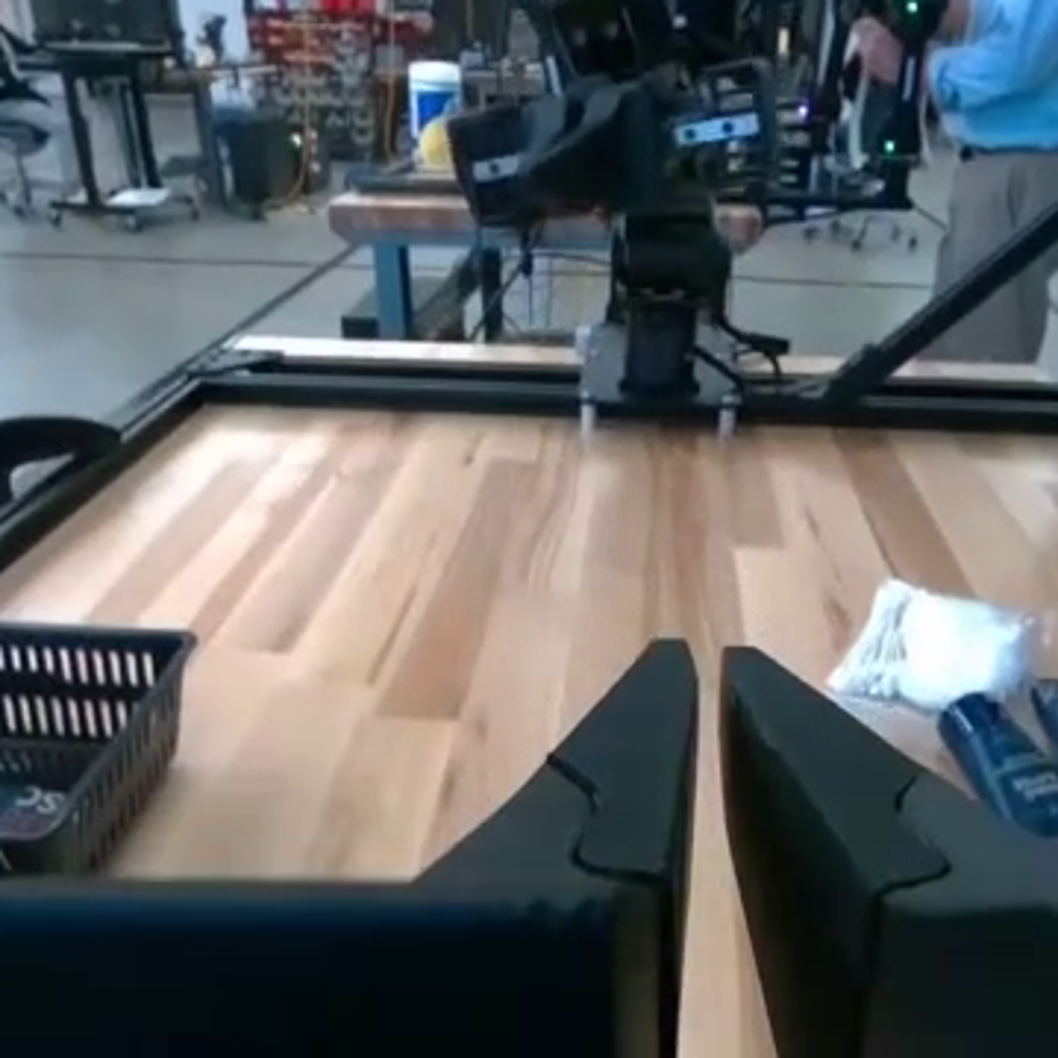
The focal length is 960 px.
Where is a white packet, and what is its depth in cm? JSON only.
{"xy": [941, 648], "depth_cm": 44.6}
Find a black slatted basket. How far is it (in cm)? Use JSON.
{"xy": [7, 703], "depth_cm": 39.0}
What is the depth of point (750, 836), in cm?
8.8
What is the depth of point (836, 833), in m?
0.07
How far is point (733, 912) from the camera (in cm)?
33.4
